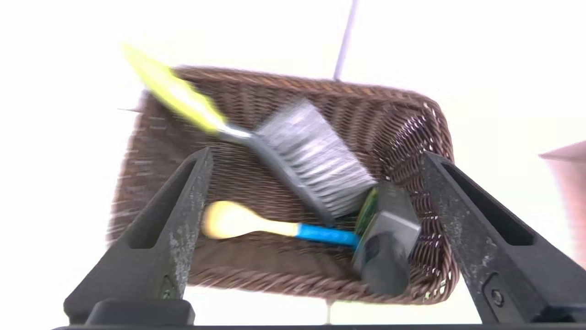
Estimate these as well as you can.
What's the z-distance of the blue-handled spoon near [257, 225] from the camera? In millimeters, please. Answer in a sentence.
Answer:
In camera coordinates, the blue-handled spoon near [257, 225] has a depth of 328 millimeters.
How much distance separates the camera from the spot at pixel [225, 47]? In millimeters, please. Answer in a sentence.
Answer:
The spot at pixel [225, 47] appears at a camera distance of 274 millimeters.
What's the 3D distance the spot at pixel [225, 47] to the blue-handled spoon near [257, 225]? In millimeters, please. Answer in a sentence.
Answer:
Taking depth into account, the spot at pixel [225, 47] and the blue-handled spoon near [257, 225] are 185 millimeters apart.
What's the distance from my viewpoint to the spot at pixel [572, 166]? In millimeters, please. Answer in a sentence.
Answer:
The distance between the lens and the spot at pixel [572, 166] is 389 millimeters.
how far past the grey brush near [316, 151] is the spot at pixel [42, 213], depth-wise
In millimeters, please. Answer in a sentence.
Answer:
The front-to-back separation from the grey brush near [316, 151] back to the spot at pixel [42, 213] is 51 millimeters.
